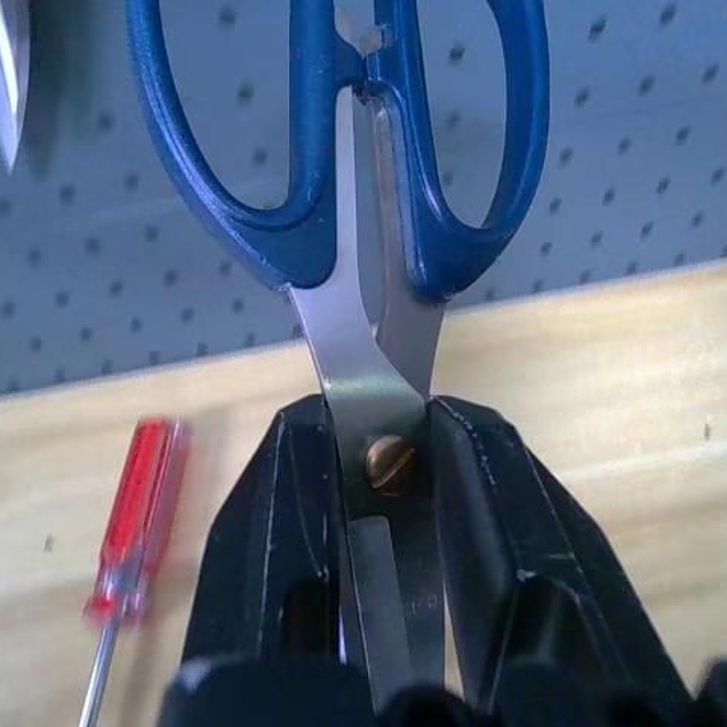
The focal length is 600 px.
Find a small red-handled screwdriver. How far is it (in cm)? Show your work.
Pixel: (137, 523)
Edge pixels: (99, 565), (152, 579)
Apparent span = √((152 − 99)² + (579 − 565)²) = 55 px
Actual span ≈ 2.1 cm
Distance = focal length × actual span / apparent span = 600 × 2.1 / 55 = 22.9 cm
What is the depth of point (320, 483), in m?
0.076
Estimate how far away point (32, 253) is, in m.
0.245
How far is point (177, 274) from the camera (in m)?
0.262
